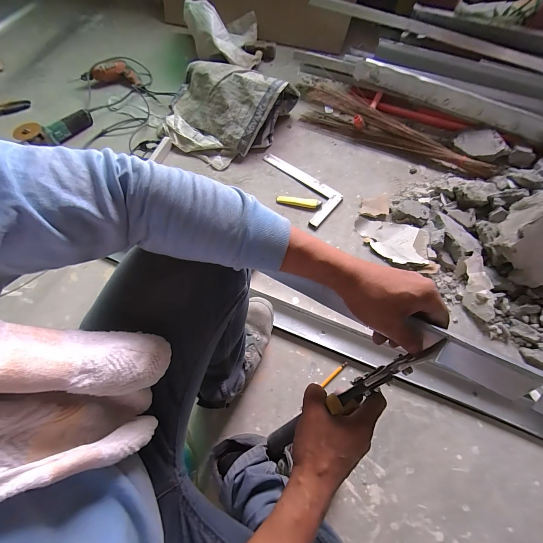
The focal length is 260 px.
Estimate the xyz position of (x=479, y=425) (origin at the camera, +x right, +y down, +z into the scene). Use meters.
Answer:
(0.502, 0.371, 0.639)

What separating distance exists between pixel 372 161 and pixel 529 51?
74.5 cm

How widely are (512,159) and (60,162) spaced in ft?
4.256

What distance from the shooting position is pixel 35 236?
0.648ft

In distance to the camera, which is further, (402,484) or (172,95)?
(172,95)

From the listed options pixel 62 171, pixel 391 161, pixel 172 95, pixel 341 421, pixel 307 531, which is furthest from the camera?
pixel 172 95

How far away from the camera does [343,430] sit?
0.954 ft

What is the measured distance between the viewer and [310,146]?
3.362 ft

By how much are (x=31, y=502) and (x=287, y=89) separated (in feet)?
4.083

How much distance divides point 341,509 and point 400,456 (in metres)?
0.178

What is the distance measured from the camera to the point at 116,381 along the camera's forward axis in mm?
232

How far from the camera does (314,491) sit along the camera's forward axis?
26.5 cm

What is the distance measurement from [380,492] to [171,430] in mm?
537

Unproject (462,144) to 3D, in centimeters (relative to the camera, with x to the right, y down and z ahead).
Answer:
(68.6, -45.6, 95.0)

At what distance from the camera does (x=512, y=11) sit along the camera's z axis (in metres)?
0.996

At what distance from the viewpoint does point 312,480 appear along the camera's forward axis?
0.882 feet

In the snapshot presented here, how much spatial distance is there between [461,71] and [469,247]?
27.62 inches

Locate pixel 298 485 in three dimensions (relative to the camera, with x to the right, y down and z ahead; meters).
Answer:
(0.027, 0.217, 0.269)

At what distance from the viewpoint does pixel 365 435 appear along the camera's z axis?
29.8 cm

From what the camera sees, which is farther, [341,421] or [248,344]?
[248,344]

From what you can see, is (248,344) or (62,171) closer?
(62,171)

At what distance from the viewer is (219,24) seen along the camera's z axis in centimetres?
119.8

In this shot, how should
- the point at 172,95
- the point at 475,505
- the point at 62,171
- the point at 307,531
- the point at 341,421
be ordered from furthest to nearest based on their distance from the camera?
1. the point at 172,95
2. the point at 475,505
3. the point at 341,421
4. the point at 307,531
5. the point at 62,171
